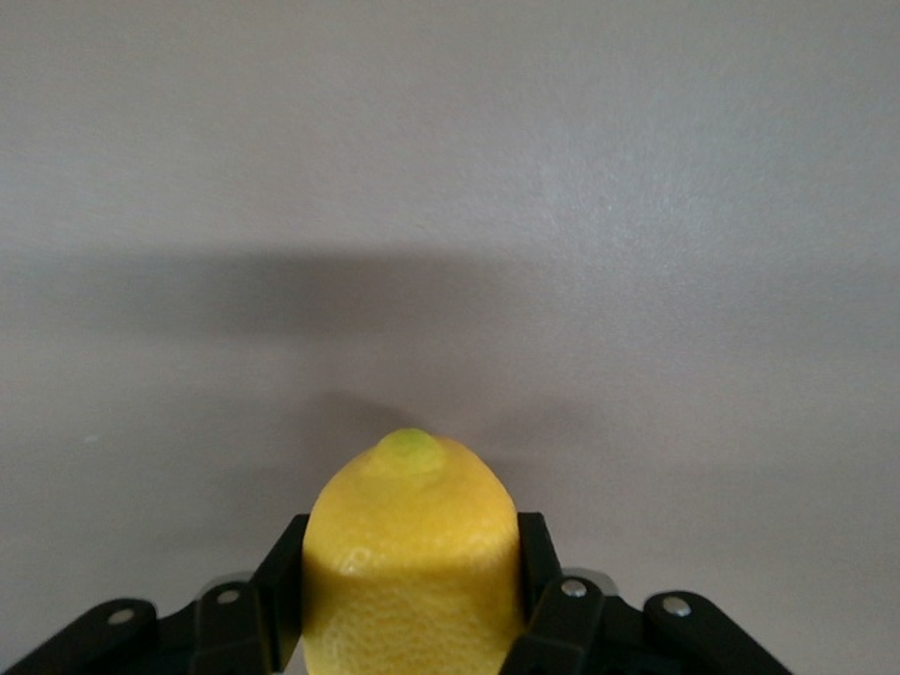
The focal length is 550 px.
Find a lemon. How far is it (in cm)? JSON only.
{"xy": [411, 542], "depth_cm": 12.4}
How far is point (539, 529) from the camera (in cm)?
14.4
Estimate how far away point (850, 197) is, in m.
0.175
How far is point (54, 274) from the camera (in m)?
0.182
